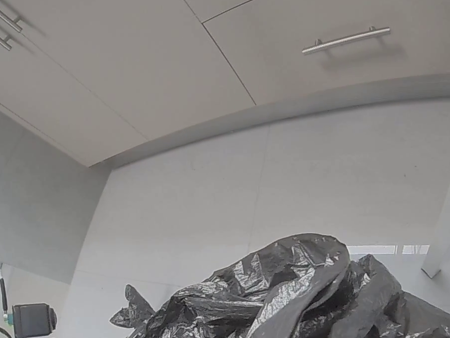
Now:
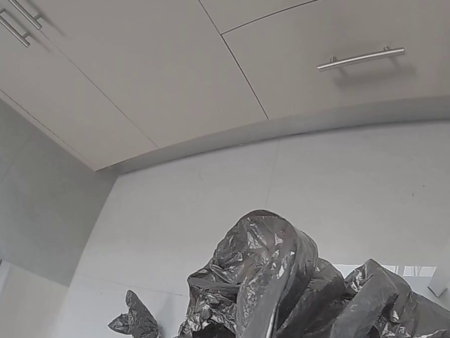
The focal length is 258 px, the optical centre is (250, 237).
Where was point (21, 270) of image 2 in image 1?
[22, 271]
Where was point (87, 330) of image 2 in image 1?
[89, 325]
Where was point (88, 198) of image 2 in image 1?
[83, 195]
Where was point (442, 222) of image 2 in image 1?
[435, 203]
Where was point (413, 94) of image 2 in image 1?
[401, 74]
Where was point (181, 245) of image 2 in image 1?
[177, 236]
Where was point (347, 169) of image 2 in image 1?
[338, 152]
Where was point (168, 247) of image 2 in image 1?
[164, 239]
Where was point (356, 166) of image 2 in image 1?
[347, 148]
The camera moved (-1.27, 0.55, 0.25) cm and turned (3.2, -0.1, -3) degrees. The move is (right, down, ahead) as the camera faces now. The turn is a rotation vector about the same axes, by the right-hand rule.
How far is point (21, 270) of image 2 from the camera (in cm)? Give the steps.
In image 1: (22, 271)
Lens distortion: too large to triangulate
Depth ~ 71.1 cm
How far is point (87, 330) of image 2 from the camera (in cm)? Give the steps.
In image 1: (89, 325)
Lens distortion: too large to triangulate
Depth ~ 71.5 cm
